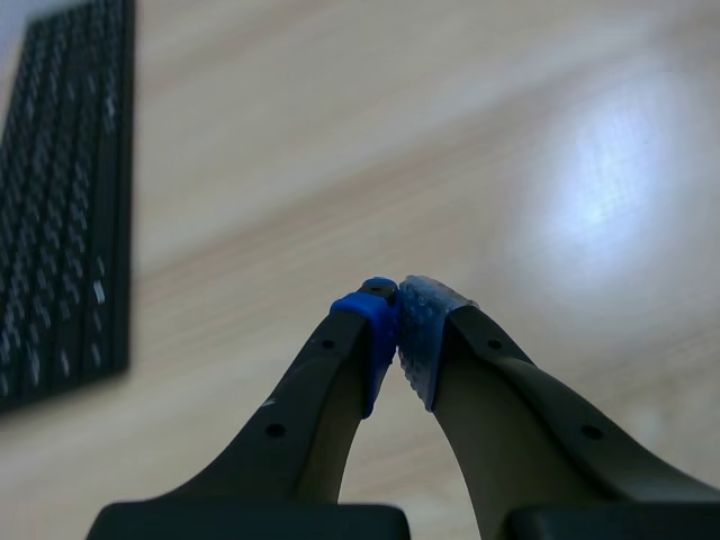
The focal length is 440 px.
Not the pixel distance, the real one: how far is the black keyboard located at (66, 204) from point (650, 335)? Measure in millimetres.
354 mm
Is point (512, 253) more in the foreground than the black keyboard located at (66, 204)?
Yep
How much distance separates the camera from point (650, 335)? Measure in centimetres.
17.4 cm
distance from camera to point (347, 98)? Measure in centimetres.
28.4 cm
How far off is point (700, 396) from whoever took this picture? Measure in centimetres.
16.0 cm
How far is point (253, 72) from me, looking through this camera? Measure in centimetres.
32.7 cm
